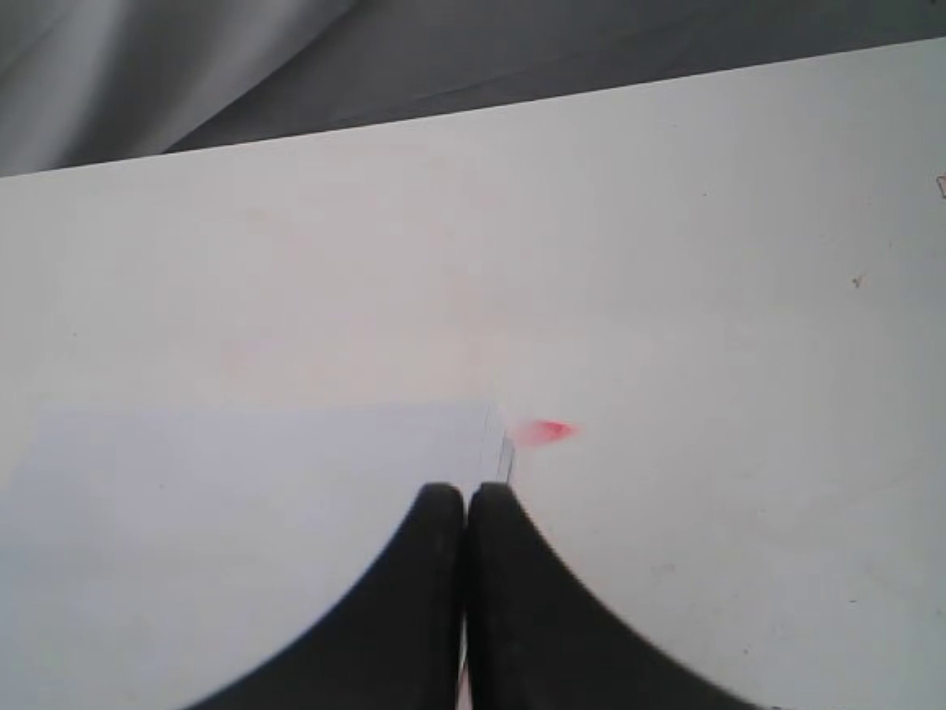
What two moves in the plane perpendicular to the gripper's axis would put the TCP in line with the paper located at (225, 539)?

left: 12.1cm, then down: 16.8cm

